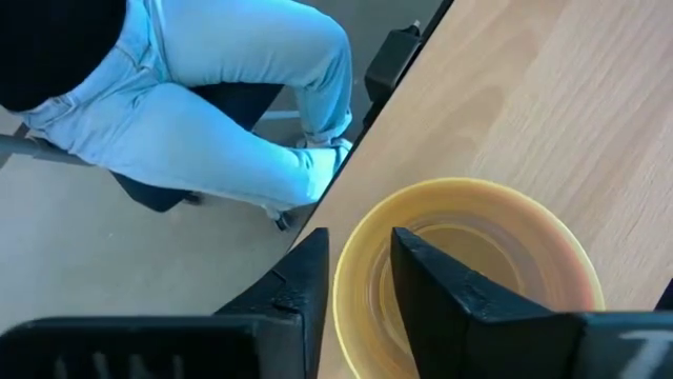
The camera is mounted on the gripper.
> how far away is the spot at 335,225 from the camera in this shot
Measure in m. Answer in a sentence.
Its depth is about 0.232 metres.
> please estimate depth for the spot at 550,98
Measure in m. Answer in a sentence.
It's 0.219 metres away.
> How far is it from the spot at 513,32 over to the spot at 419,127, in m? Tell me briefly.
approx 0.093 metres
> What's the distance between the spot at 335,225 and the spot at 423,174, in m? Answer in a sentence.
The distance is about 0.067 metres.
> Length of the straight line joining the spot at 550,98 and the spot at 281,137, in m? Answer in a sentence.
It's about 0.881 metres.
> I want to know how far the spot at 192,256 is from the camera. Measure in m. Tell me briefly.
1.104 metres or so.
